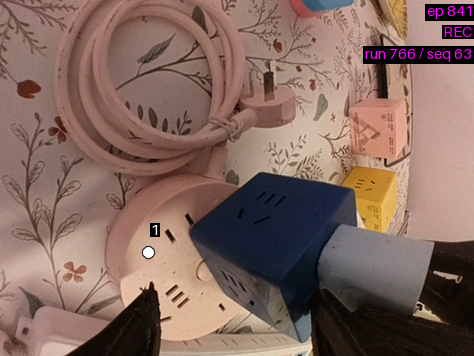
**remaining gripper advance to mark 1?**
21 mm

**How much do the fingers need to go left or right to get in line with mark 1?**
left by 41 mm

